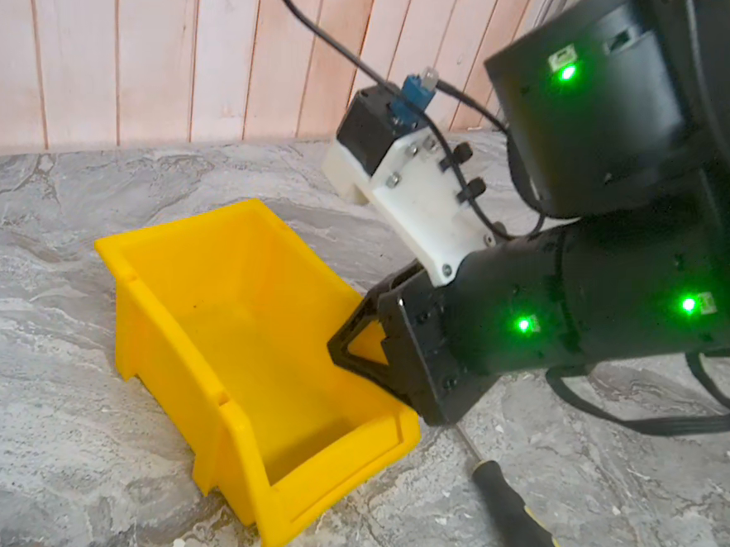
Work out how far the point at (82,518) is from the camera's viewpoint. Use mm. The depth of the point at (82,518) is 260 mm.
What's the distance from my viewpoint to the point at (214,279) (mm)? The point at (214,279) is at a depth of 381 mm.
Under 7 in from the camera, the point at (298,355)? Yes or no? no
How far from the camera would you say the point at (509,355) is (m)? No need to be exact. The distance between the lens and the point at (509,355) is 0.25 m.
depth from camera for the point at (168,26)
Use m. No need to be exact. The z-distance from the camera to the point at (168,26) is 0.53 m.
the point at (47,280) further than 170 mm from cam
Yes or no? yes
